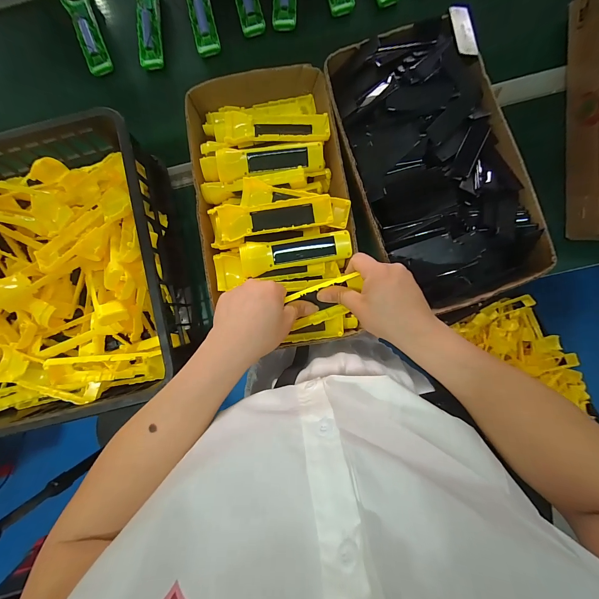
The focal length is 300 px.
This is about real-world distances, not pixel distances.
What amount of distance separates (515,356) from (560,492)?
979 mm

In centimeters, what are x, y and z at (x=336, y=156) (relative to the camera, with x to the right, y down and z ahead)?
(5.5, -22.4, 46.3)

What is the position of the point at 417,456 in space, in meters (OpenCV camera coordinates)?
(0.085, 0.114, 0.226)

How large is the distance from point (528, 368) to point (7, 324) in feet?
4.71

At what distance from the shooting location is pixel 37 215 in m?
0.43

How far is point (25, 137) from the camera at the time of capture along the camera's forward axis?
407mm

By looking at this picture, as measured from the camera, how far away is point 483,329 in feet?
3.67

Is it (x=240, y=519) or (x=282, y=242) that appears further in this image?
(x=282, y=242)

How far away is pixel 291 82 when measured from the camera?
0.47 m

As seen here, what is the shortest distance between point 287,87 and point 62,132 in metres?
0.35

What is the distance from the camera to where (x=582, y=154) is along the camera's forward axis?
0.48m

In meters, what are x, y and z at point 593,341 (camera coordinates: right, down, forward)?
(1.341, 0.190, 1.463)

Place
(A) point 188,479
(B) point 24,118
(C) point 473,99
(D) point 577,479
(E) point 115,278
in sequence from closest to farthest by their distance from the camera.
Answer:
(A) point 188,479
(D) point 577,479
(E) point 115,278
(C) point 473,99
(B) point 24,118

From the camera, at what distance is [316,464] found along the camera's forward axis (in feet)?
0.67

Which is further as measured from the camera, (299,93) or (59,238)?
(299,93)

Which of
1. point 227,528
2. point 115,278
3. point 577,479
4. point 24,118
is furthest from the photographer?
point 24,118

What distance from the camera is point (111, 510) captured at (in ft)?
0.77

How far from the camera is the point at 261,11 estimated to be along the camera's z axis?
1.761ft

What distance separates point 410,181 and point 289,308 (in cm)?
28.5

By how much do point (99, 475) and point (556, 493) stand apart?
1.255 feet

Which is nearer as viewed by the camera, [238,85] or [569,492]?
[569,492]

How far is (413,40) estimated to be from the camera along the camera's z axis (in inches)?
18.33
